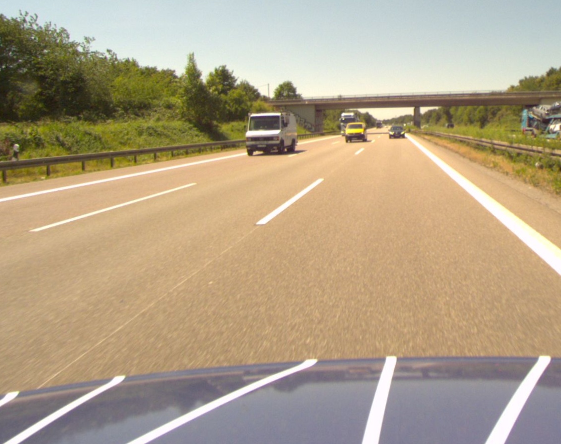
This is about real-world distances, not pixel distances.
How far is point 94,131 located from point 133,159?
268cm

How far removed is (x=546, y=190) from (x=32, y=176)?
2042cm

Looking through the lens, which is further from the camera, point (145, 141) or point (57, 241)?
point (145, 141)

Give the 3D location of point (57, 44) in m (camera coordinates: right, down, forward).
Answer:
(-22.87, -19.22, 52.70)

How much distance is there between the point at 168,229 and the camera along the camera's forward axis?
28.2 ft

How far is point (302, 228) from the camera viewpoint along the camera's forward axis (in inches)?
307

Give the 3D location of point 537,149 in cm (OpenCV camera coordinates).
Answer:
(740, -193, 1165)

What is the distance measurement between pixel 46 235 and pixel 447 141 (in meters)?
26.7

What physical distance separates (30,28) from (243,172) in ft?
146

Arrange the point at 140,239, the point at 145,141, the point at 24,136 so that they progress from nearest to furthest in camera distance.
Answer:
1. the point at 140,239
2. the point at 24,136
3. the point at 145,141

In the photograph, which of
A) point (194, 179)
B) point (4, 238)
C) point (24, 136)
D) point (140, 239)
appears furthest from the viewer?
point (24, 136)

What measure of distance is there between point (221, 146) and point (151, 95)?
47.1 ft

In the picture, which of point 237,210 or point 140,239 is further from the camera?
point 237,210

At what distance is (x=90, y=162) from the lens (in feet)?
72.4

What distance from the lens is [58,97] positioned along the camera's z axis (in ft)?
166

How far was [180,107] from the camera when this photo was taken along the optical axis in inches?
1726

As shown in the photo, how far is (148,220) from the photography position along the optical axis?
32.3 feet

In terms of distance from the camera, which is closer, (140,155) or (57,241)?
(57,241)

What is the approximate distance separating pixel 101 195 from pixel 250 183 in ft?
13.0

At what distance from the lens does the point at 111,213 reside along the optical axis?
427 inches

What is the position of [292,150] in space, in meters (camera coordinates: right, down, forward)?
(1.07, -4.83, 31.01)

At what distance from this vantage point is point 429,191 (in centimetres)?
1049

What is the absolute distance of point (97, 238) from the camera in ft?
27.9
